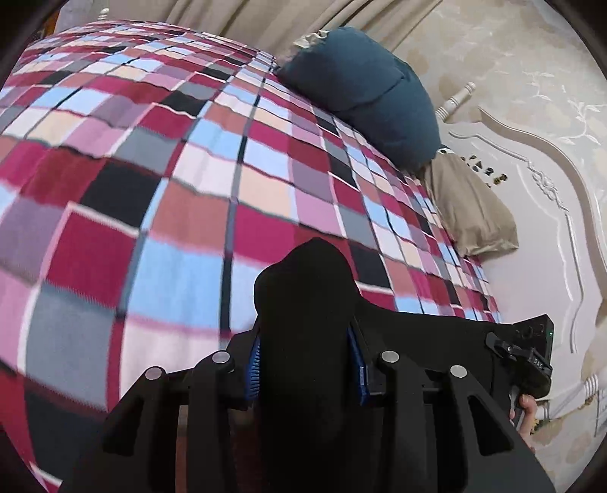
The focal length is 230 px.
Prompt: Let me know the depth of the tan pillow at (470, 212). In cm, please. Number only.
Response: 58.3

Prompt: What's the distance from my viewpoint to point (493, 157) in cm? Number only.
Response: 72.8

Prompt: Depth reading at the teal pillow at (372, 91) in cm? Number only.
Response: 47.8

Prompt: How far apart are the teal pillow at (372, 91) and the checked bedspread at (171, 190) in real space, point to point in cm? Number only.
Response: 56.2

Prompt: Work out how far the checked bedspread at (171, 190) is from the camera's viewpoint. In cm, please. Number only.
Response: 16.8

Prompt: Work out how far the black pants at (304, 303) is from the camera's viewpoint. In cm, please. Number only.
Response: 10.4

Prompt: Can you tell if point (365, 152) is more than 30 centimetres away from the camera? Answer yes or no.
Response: yes

